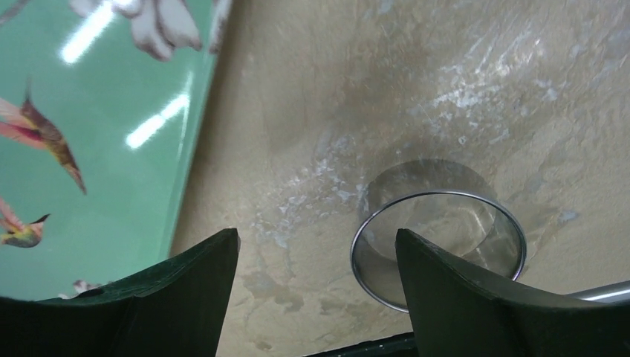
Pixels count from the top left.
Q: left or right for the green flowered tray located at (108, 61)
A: left
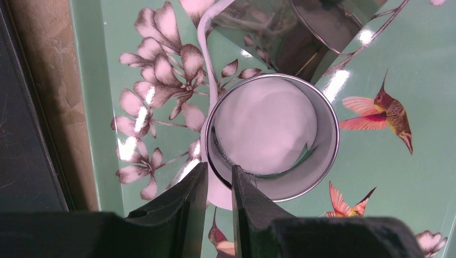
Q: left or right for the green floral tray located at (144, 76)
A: left
